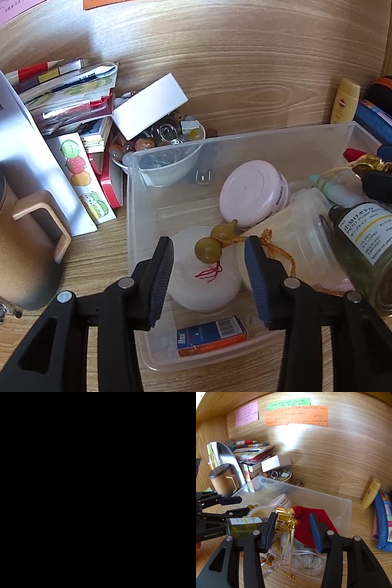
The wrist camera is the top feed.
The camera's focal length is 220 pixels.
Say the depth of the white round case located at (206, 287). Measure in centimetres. Roughly 14.1 centimetres
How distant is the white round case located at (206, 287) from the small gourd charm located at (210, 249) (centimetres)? Roughly 2.9 centimetres
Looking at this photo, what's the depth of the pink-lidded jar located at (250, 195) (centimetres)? Roughly 16.9 centimetres
